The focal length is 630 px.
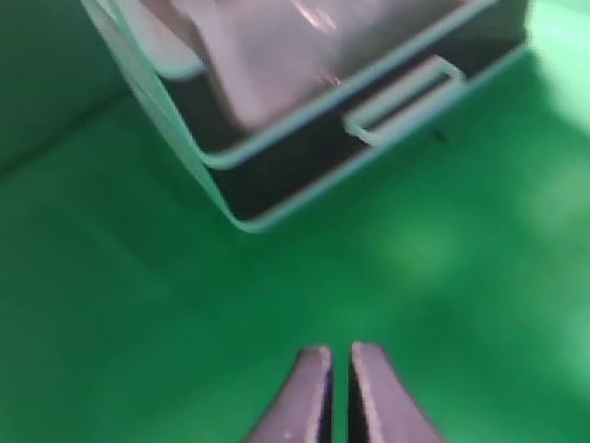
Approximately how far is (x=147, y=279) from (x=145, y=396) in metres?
0.10

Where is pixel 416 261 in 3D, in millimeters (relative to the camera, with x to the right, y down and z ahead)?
(98, 33, 502)

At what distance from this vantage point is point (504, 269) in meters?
0.48

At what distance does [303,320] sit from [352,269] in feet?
0.19

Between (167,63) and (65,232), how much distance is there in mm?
259

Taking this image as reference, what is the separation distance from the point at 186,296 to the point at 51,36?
26.1 cm

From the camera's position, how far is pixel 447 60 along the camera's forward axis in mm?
532

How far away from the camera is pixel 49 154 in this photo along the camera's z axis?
650mm

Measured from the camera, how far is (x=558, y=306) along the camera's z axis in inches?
18.00

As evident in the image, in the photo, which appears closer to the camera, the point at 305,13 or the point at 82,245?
the point at 305,13

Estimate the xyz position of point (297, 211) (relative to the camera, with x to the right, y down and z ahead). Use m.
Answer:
(0.002, -0.008, 0.552)

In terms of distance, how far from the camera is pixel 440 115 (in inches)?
22.79

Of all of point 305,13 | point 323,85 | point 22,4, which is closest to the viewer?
point 305,13

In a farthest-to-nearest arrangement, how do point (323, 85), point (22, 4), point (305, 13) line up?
point (22, 4), point (323, 85), point (305, 13)

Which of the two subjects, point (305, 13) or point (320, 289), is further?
point (320, 289)

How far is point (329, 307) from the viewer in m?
0.50

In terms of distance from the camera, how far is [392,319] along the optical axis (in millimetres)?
479

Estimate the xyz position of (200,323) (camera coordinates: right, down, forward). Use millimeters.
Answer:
(-76, 82, 511)

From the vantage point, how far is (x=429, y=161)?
1.817 ft

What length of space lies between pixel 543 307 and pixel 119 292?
1.125 ft

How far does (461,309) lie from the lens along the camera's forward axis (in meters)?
0.47

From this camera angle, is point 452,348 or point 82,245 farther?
point 82,245
